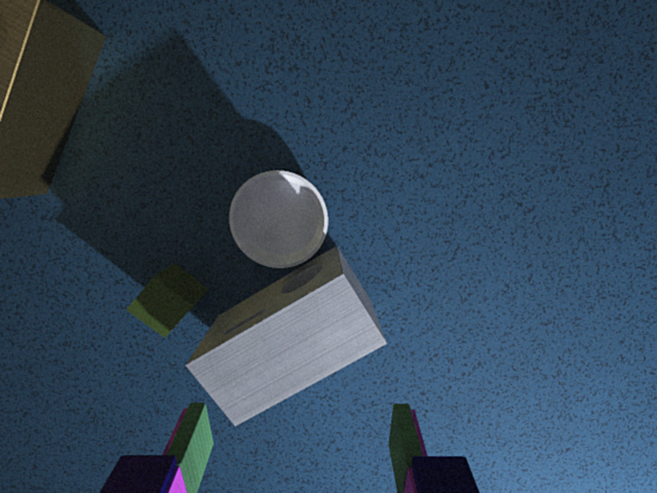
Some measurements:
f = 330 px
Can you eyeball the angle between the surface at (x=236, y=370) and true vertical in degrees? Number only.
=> 90
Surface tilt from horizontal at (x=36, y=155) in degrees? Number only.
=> 90
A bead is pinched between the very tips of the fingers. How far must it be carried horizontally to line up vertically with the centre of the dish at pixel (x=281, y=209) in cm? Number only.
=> 7.0
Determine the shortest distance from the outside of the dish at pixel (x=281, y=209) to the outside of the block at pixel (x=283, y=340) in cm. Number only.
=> 0.5
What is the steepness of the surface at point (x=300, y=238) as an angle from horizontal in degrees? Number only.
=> 0
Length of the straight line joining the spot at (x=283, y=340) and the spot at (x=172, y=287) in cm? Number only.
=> 7.9
